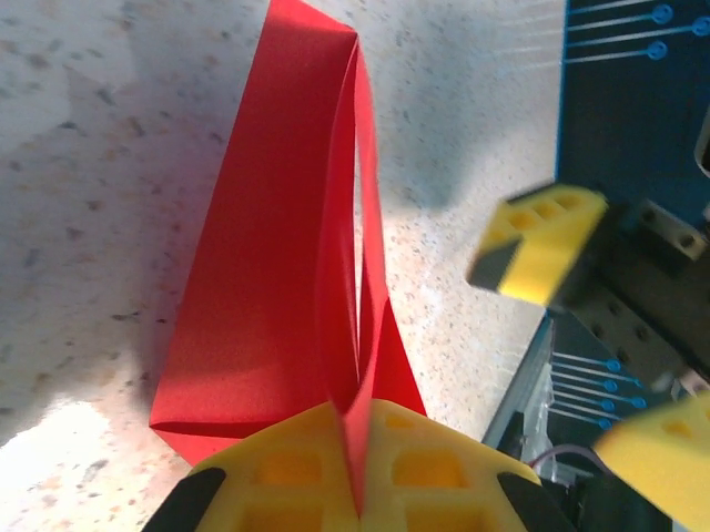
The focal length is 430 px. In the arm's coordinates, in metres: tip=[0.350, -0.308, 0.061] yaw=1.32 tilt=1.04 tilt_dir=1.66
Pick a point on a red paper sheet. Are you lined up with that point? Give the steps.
Red paper sheet: pixel (270, 346)
Spot straight below the gripper: (242, 382)
Offset right in the picture ≈ 0.007 m
Offset up in the picture ≈ 0.008 m
Picture right, in the arm's axes = (cos(yaw), sin(yaw)) = (cos(1.32), sin(1.32)) = (0.248, 0.969)
Picture up, in the arm's axes = (-sin(yaw), cos(yaw)) = (-0.969, 0.248)
Move = offset right × picture right + offset up × picture up = 0.007 × (0.248, 0.969) + 0.008 × (-0.969, 0.248) = (-0.006, 0.009) m
Target = tip + move = (0.350, -0.308) + (-0.006, 0.009) = (0.344, -0.299) m
Length of the move = √((-0.006)² + 0.009²) = 0.011 m
Lined up (within 0.02 m)? 0.011 < 0.02, so yes
